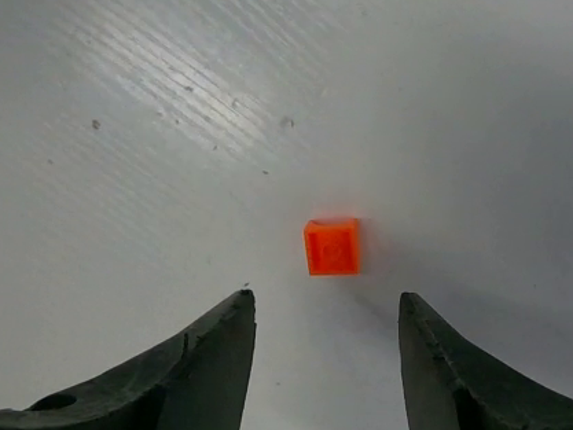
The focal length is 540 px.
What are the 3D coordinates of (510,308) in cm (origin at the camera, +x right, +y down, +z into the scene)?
(7.3, 3.0, 16.8)

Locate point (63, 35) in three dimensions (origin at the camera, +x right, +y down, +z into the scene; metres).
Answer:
(-0.067, -0.055, 0.173)

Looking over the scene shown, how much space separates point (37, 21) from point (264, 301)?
112 mm

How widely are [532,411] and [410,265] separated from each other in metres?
0.11

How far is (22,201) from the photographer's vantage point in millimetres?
197

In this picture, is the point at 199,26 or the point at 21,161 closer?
the point at 199,26

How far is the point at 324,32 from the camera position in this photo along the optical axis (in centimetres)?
15.5

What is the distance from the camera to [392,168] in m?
0.16

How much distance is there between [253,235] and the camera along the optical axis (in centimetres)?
18.1

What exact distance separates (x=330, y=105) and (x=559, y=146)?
2.67 inches

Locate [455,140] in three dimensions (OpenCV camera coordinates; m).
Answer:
(0.050, -0.022, 0.156)

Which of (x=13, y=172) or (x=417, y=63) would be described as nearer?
(x=417, y=63)

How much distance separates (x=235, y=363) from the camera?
128 millimetres

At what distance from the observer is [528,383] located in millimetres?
81

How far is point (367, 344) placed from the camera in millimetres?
185

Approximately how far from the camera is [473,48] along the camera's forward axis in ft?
0.48

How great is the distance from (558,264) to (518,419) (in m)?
0.12

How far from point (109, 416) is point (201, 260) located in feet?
0.40

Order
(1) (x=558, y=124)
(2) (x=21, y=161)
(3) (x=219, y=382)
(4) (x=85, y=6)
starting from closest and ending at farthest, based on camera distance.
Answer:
(3) (x=219, y=382) → (1) (x=558, y=124) → (4) (x=85, y=6) → (2) (x=21, y=161)

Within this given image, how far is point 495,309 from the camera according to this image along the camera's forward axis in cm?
16.9

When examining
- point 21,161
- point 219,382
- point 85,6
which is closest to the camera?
point 219,382

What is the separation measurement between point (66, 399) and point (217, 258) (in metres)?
0.11

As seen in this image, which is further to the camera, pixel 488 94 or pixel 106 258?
pixel 106 258
